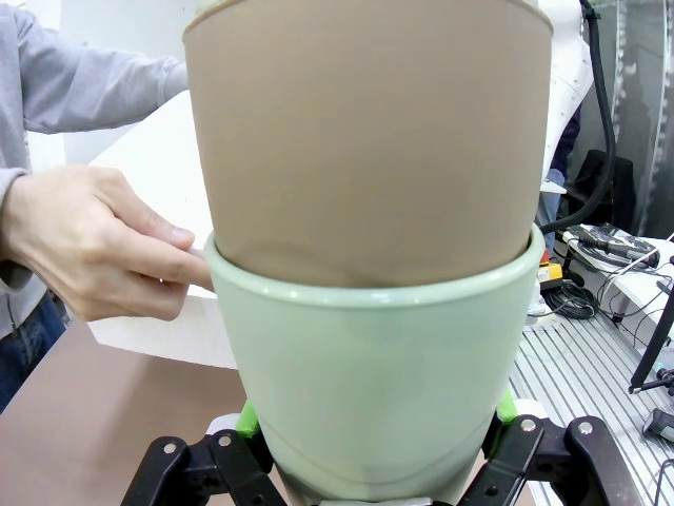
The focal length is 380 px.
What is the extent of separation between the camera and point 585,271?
0.902 metres

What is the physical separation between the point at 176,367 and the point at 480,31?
1.573 ft

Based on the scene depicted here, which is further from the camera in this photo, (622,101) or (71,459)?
(622,101)

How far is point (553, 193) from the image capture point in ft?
6.052

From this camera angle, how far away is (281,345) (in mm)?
71

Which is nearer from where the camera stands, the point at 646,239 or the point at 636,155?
the point at 646,239

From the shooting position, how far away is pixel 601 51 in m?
2.461

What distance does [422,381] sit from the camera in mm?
70

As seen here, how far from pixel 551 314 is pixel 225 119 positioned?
92.0cm

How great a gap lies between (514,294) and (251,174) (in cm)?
5.5

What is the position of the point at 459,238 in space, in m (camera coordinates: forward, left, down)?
(0.063, -0.020, -0.006)

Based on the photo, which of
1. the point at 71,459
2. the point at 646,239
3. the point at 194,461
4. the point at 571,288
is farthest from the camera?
the point at 646,239

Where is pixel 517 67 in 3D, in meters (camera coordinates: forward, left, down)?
(0.054, -0.029, -0.035)

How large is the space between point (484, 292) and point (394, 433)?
0.036m

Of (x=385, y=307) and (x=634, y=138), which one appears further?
(x=634, y=138)

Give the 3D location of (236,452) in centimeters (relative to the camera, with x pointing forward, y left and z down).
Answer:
(9.3, 3.0, 4.9)

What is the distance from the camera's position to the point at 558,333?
0.755 metres

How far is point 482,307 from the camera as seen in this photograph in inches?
2.62

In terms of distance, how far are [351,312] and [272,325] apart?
1.6 cm

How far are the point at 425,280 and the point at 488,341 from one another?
2.1 centimetres

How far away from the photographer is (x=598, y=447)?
76 millimetres

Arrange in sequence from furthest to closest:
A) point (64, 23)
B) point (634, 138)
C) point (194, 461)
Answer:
point (634, 138)
point (64, 23)
point (194, 461)

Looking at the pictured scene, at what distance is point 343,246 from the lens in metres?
0.063
